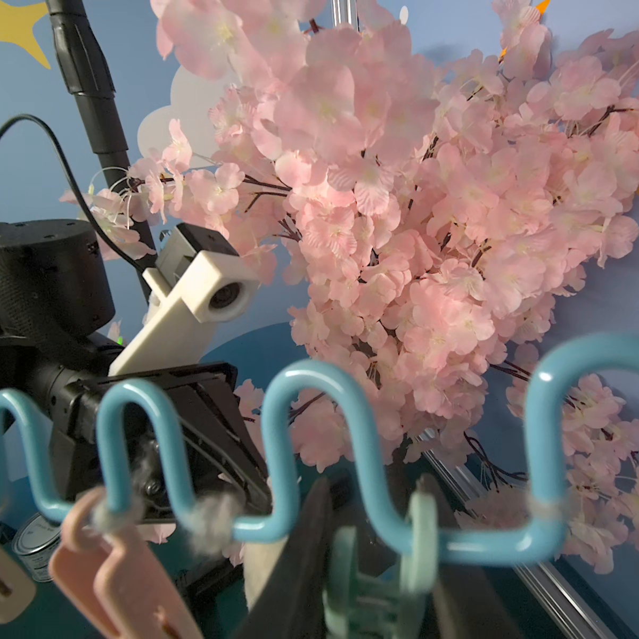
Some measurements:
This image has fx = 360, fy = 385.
(1) The wavy bar at x=281, y=448 right of the gripper? (yes/no)
Solution: No.
(2) Give the depth of the green peg at x=374, y=581 relative to the camera. Answer in mm. Digits only.
Solution: 73
(3) Vertically, in the gripper's view, how far is the wavy bar at x=281, y=448 from the jaws' center line? Answer in mm. Digits only. Use signs: + is down.
Solution: -15
(4) sideways move needed to align with the green peg at x=374, y=581? Answer in mm. Digits only. Use signs: + is right.
Solution: 1
(5) please estimate depth for the wavy bar at x=281, y=448
Answer in mm. Digits only.
Solution: 91
